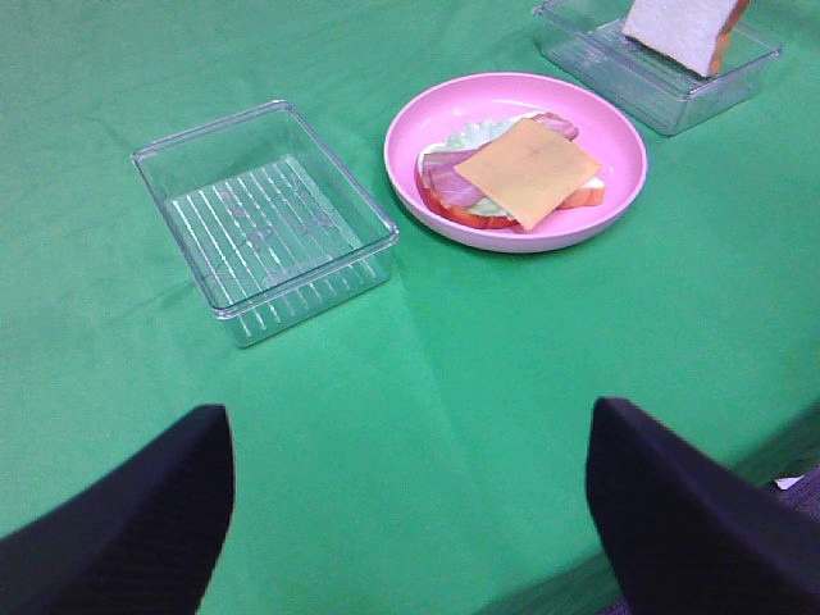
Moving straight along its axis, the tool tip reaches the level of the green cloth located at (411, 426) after 23.3 centimeters.
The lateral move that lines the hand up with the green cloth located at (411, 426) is 0.6 centimeters to the right.
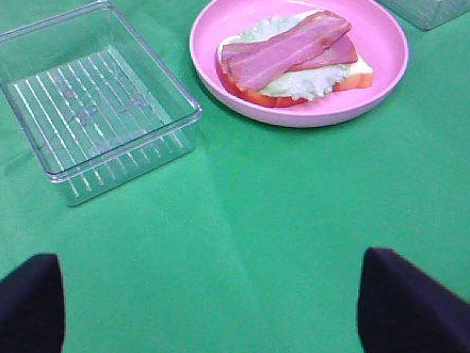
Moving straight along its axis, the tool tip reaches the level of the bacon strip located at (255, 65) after 38.9 centimeters.
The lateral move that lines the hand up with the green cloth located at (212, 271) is 0.6 centimeters to the right.
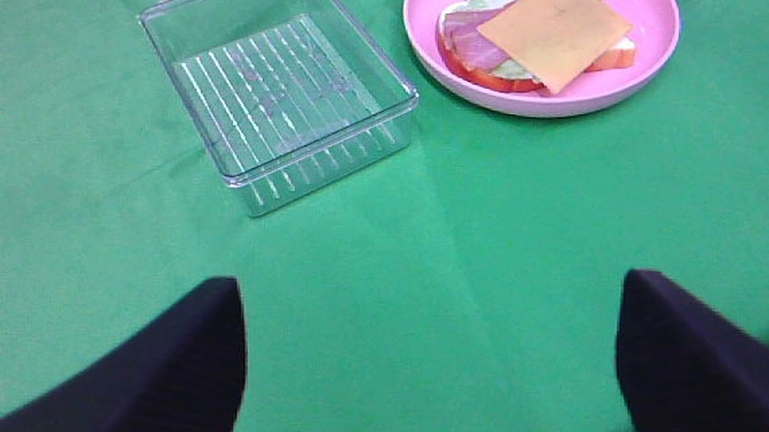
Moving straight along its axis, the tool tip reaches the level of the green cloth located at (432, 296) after 23.4 centimeters.
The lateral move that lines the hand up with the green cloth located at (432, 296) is 0.6 centimeters to the right.
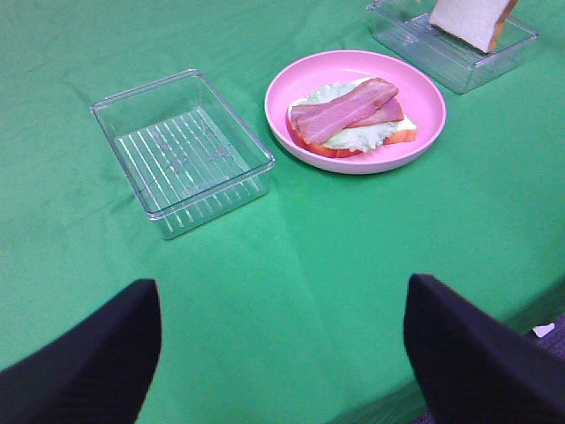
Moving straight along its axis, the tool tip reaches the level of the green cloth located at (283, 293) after 23.3 centimeters.
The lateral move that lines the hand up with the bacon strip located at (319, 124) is 4.9 centimeters to the right.
